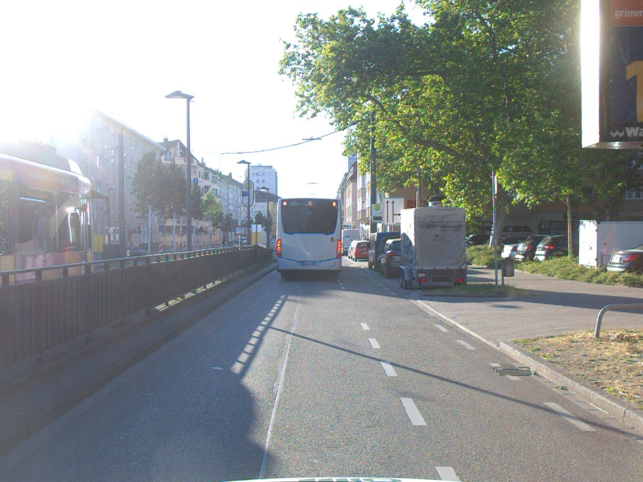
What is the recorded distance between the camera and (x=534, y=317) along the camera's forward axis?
1309cm

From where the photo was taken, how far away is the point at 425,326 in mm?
11944

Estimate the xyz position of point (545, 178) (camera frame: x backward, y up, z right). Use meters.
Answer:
(-26.39, 2.44, 9.09)

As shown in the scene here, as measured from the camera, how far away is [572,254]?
27164mm

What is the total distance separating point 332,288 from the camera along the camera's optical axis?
69.6 feet

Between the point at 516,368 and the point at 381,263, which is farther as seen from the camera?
the point at 381,263

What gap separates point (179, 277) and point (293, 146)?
105 ft

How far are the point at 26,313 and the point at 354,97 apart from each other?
2938 cm

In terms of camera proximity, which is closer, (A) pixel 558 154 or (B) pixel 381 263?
(A) pixel 558 154

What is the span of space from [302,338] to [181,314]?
2.97 metres

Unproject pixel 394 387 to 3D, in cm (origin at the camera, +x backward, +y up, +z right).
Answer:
(-693, -149, 77)

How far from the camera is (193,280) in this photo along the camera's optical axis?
1475 centimetres

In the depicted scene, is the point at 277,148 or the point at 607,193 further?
the point at 277,148

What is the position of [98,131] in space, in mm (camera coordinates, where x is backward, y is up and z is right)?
(-70729, 11394, -24424)

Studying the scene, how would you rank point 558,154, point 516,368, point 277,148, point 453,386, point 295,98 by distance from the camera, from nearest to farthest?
point 453,386 → point 516,368 → point 558,154 → point 295,98 → point 277,148

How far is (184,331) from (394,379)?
15.3 feet

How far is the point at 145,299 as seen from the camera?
10493 mm

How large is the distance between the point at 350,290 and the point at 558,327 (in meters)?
9.55

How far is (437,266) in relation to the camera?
20.1 meters

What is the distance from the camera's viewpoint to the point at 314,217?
80.3 ft

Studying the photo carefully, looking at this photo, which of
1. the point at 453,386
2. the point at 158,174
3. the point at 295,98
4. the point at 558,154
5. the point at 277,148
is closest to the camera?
the point at 453,386

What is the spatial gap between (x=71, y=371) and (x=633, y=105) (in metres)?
6.86

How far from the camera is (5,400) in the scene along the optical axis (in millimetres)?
5388
